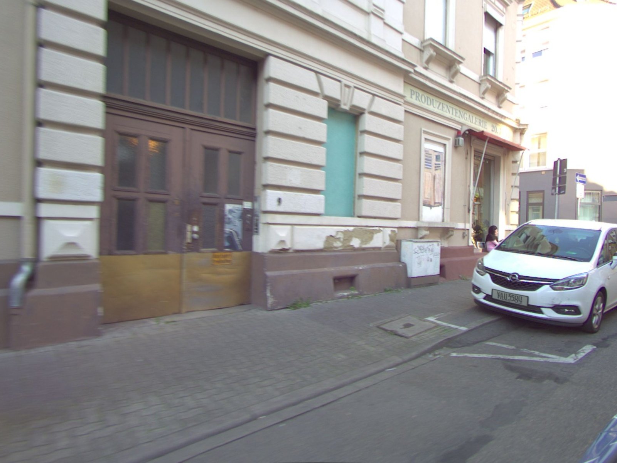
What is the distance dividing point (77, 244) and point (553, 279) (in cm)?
629

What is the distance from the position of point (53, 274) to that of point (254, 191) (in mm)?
2974

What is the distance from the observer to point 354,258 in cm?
738

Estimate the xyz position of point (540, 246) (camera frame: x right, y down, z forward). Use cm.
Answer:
(388, 25, 628)

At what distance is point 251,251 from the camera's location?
6.32 m

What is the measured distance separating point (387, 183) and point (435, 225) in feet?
7.68

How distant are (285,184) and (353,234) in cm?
179

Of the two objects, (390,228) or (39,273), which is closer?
(39,273)

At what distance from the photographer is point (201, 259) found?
579cm

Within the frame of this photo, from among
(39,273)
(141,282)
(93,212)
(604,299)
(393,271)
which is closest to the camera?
(39,273)

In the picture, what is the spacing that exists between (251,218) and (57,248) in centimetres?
274

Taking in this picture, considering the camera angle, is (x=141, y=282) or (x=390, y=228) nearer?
(x=141, y=282)

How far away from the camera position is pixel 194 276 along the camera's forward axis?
5.73m

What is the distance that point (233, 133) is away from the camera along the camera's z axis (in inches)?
237

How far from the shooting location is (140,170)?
5186 millimetres

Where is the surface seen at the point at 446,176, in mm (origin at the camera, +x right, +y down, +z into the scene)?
(3611, -1364, 9860)

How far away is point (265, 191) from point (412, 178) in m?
4.20

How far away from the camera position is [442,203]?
9837 millimetres

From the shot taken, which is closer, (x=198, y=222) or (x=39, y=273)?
(x=39, y=273)

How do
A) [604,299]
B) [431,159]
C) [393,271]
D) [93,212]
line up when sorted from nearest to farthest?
[93,212] → [604,299] → [393,271] → [431,159]

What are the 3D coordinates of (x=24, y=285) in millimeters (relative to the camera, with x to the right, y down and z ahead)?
(-2996, 551, 4129)

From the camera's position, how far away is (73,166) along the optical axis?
174 inches

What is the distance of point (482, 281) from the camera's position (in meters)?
6.22
